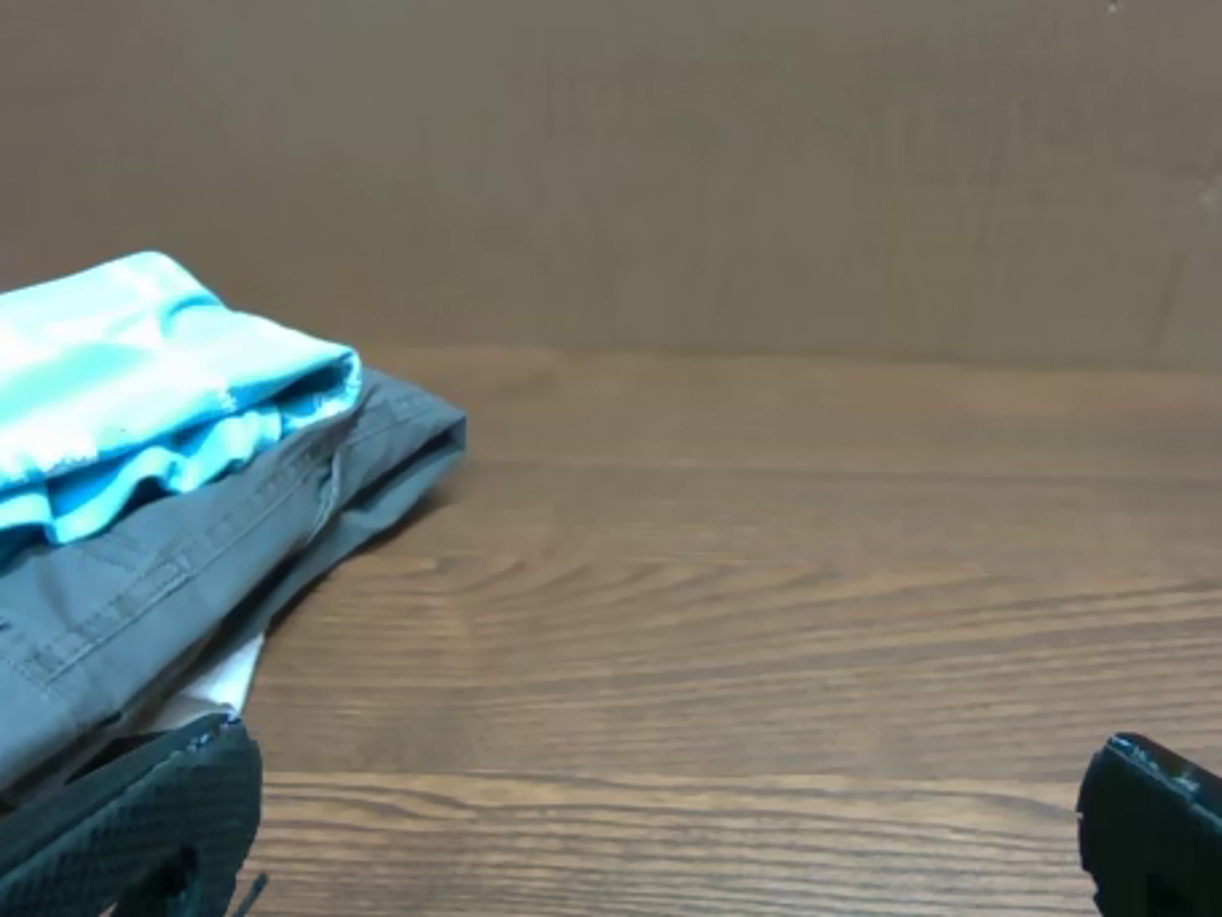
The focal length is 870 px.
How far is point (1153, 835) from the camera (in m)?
0.083
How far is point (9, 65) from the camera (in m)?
0.511
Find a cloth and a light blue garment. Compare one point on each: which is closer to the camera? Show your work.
Cloth: at (41, 658), depth ≈ 25.2 cm
Light blue garment: at (41, 398), depth ≈ 31.6 cm
Compare the depths: 25.2 < 31.6
Answer: cloth
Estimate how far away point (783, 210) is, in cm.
56.3
